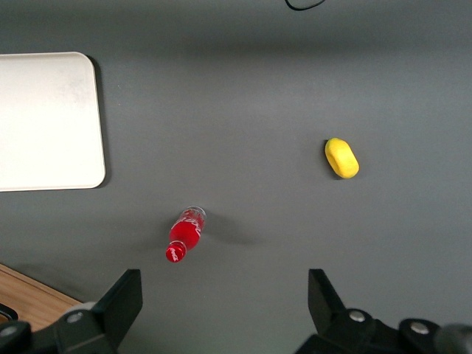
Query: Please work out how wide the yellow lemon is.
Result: Roughly 1.9 inches.
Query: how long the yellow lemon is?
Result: It measures roughly 3.4 inches.
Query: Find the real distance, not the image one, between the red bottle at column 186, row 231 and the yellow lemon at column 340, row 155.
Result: roughly 12.5 inches
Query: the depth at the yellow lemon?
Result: Close to 21.3 inches.
